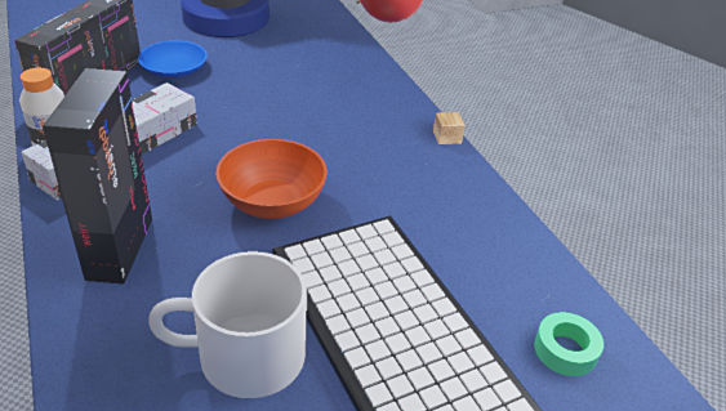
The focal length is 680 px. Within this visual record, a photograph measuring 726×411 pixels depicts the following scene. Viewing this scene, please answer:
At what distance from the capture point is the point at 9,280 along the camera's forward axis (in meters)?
1.532

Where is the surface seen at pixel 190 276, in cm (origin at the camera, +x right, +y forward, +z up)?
(-16.2, 63.8, -6.6)

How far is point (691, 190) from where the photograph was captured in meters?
1.966

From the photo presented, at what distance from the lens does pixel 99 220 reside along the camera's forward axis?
575 millimetres

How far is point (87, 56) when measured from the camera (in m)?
0.831

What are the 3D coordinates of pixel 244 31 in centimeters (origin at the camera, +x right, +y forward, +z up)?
(-17.6, 100.8, 25.8)

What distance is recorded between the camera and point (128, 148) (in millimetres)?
603

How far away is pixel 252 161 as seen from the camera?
744 mm

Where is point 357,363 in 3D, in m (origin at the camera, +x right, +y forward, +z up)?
(-0.004, 0.555, -0.128)

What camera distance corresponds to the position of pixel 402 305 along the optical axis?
60.6cm

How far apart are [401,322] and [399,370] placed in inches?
1.96

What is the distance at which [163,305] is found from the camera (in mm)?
525

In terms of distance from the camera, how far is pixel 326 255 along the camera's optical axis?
648 mm
